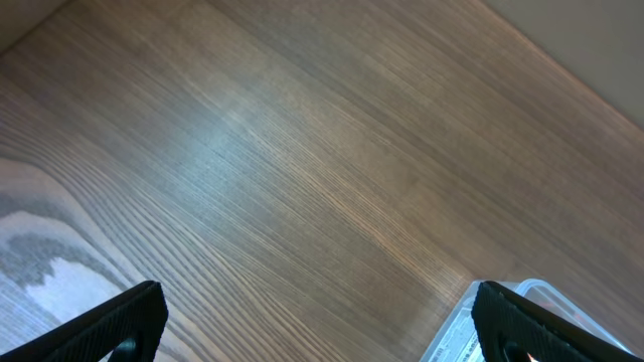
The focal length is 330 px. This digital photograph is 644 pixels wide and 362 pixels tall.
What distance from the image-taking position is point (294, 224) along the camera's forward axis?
38.0cm

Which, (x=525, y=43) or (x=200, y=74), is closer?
(x=200, y=74)

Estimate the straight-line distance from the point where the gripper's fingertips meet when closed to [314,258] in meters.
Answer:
0.286

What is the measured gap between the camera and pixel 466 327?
1.261 ft

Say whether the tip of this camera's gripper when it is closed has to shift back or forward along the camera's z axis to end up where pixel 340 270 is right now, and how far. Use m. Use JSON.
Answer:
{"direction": "forward", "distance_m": 0.282}

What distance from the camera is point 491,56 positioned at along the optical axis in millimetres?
460

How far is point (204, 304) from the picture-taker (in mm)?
351

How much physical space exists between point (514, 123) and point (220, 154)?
1.281ft

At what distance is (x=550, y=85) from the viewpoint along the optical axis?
0.465 meters

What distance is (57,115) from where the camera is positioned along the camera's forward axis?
36.7 centimetres

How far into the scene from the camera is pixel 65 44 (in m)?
0.383

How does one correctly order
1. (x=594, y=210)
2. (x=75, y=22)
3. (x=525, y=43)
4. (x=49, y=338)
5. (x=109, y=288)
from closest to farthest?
(x=49, y=338) < (x=109, y=288) < (x=75, y=22) < (x=594, y=210) < (x=525, y=43)

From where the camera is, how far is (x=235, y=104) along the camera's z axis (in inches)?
15.63

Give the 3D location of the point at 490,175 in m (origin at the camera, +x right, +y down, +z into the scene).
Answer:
(0.219, -0.008, 0.426)

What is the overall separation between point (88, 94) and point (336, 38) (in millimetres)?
309

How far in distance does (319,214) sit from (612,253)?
39.4cm

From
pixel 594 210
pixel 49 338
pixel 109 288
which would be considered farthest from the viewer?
pixel 594 210

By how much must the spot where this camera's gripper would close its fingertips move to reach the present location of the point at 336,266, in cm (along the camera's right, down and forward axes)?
(1.6, 6.5, 28.2)

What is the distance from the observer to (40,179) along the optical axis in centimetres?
35.2

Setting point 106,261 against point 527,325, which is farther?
point 106,261

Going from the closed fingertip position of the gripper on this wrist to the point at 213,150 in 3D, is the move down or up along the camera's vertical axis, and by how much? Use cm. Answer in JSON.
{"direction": "up", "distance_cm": 7.1}

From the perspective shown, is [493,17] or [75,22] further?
[493,17]

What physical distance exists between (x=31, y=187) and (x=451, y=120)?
50.0cm

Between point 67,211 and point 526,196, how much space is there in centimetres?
55.0

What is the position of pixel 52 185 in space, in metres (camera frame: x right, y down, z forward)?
(-0.295, 0.004, 0.353)

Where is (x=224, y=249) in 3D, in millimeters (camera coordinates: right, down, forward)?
(-110, 76, 364)

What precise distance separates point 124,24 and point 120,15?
0.53 inches
